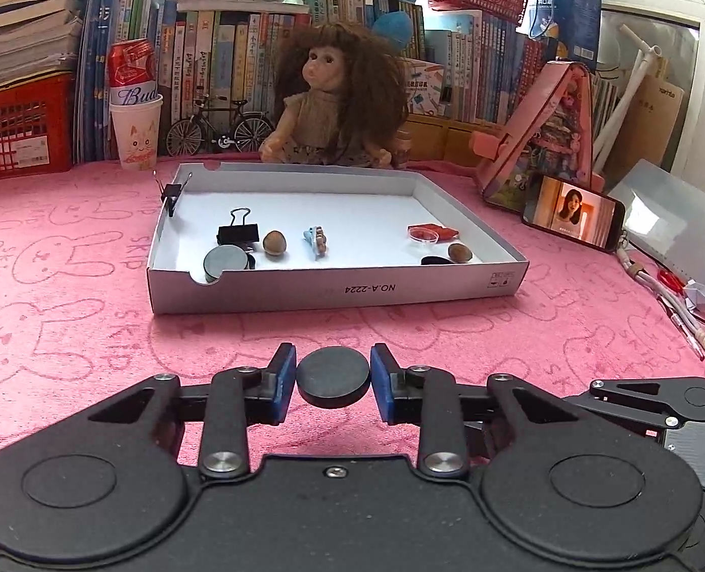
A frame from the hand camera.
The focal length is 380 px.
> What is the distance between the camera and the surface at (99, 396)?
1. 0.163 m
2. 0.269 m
1
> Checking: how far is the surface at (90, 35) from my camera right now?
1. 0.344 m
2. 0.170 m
1
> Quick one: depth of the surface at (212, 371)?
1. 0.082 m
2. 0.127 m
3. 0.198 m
3
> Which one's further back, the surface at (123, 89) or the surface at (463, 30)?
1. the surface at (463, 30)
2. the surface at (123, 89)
1
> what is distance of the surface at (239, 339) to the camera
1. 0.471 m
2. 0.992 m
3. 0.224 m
3
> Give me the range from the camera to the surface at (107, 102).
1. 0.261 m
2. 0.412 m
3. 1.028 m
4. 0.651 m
2
